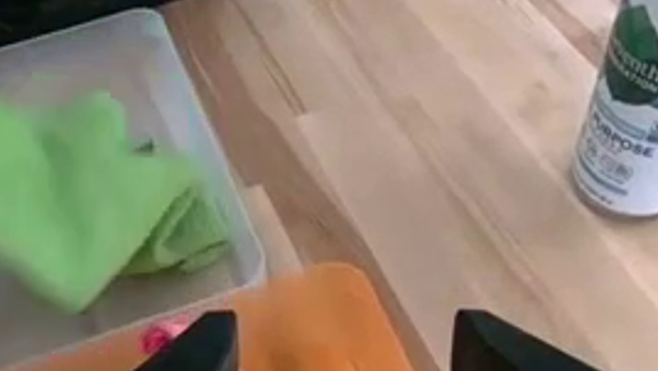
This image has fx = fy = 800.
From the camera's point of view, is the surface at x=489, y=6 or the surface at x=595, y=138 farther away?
the surface at x=489, y=6
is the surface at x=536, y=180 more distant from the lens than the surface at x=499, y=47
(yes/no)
no
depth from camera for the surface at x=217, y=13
678 mm
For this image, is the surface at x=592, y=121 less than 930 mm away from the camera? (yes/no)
yes
